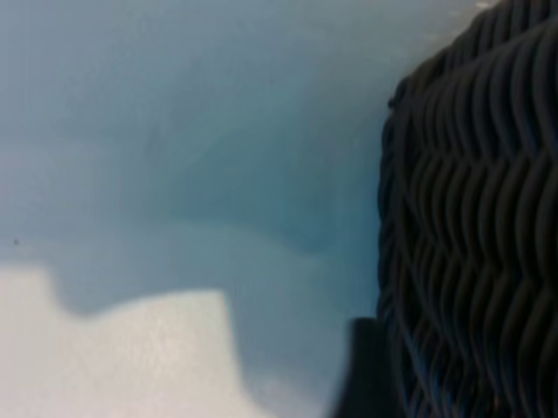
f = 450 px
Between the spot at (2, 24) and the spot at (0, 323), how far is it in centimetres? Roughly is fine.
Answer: 6 cm
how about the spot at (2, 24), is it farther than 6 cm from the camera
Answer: yes
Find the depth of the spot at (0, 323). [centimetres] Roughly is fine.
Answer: 9 cm
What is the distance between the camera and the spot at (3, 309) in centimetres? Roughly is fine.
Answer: 9 cm
